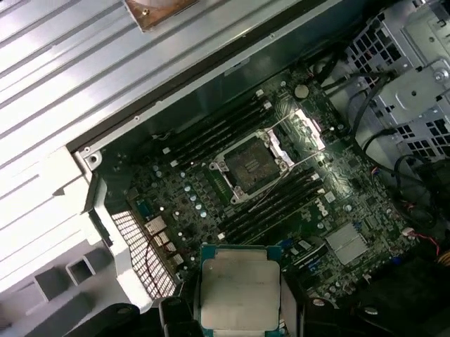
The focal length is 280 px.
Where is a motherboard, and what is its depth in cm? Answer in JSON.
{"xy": [269, 171], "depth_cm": 38.4}
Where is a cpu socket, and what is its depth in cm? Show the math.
Position in the image: (252, 165)
Edges: (226, 181), (279, 148)
Size in pixels = √((279 - 226)² + (181 - 148)²) = 62 px
Actual size ≈ 8.5 cm
Depth = focal length · actual size / size in pixels = 280 · 8.5 / 62 = 38.4 cm
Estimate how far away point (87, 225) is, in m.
0.248
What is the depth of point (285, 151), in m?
0.376
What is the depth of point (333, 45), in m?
0.407
